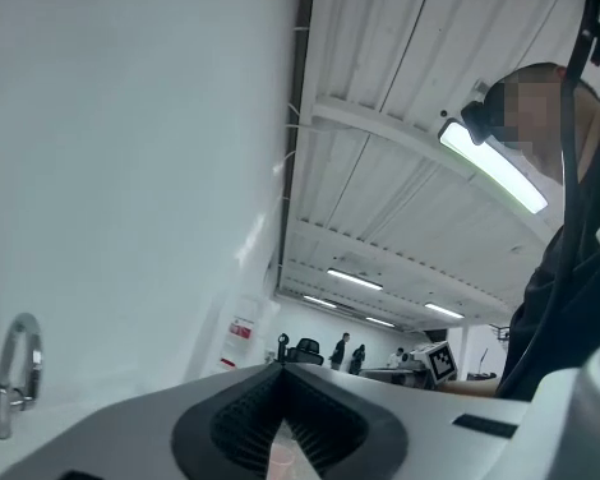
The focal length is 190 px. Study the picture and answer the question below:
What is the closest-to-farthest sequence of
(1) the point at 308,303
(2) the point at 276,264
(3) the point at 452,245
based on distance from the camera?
(3) the point at 452,245
(2) the point at 276,264
(1) the point at 308,303

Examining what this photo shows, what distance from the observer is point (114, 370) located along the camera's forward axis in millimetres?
352

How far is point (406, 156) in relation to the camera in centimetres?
173.0

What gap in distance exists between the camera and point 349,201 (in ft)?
8.29

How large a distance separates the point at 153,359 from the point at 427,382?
92.7 centimetres

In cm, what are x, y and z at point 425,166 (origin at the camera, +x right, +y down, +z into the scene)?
(122.4, -74.6, 173.3)

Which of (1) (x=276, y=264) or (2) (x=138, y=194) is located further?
(1) (x=276, y=264)

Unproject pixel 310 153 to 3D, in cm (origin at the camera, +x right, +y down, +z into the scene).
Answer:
(12.5, -93.5, 206.2)

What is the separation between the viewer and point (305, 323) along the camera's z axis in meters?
5.59

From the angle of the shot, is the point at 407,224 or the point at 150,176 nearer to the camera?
the point at 150,176

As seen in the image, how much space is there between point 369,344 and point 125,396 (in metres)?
6.30

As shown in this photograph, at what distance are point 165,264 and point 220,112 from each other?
607 mm

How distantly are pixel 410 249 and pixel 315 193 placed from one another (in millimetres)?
1783

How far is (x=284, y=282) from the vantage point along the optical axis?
618.8 cm

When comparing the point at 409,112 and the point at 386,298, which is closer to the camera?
the point at 409,112

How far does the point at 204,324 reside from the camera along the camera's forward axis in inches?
43.17

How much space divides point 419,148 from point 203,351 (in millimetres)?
2324

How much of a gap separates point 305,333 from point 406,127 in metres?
5.52

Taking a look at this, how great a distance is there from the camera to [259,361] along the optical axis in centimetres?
105.4

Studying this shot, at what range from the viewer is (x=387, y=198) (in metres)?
2.27

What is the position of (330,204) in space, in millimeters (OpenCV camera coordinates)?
(414, -489, 2697)

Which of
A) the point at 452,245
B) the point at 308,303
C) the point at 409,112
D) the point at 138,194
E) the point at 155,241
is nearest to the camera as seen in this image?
the point at 138,194

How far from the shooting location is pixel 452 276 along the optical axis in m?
3.19
